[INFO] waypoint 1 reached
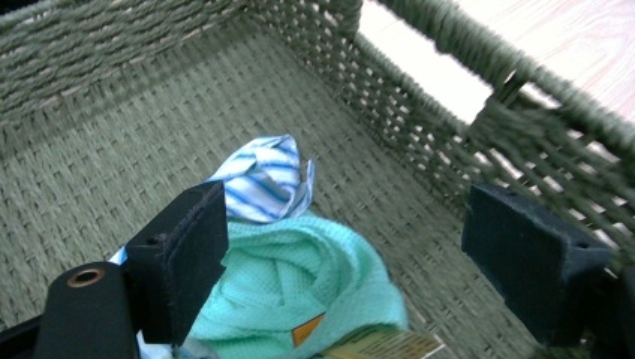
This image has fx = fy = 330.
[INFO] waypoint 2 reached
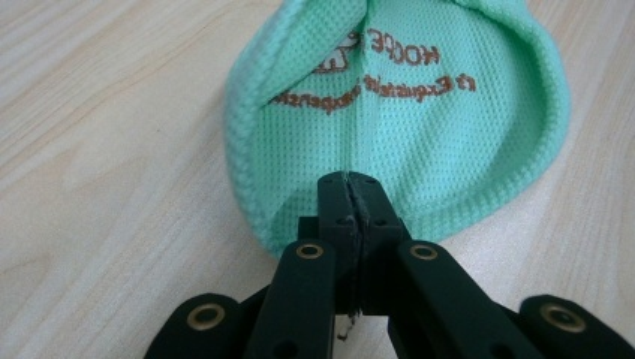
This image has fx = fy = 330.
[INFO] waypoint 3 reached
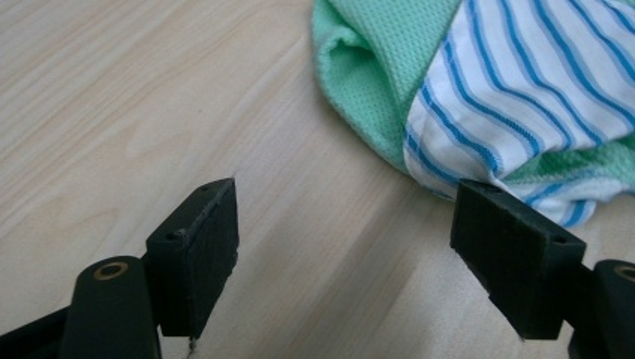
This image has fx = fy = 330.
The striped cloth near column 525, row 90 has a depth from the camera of 0.124m.
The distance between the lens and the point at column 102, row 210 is 0.128m.
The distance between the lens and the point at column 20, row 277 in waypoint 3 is 0.119m.
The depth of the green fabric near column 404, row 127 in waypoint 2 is 0.107m.
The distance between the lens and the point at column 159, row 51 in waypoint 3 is 0.153m.
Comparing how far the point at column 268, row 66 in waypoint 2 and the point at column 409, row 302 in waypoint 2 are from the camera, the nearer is the point at column 409, row 302 in waypoint 2.
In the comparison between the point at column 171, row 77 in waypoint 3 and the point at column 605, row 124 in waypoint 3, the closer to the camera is the point at column 605, row 124 in waypoint 3.
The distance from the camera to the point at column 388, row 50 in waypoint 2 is 0.116m.
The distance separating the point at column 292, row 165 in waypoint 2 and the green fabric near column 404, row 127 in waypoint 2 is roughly 0.039m.
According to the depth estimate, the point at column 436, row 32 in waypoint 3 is 0.143m from the camera.
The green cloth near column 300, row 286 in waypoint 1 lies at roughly 0.175m from the camera.
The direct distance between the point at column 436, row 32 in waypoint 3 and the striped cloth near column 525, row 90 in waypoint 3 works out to 0.045m.
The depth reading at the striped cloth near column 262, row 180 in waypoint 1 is 0.174m.
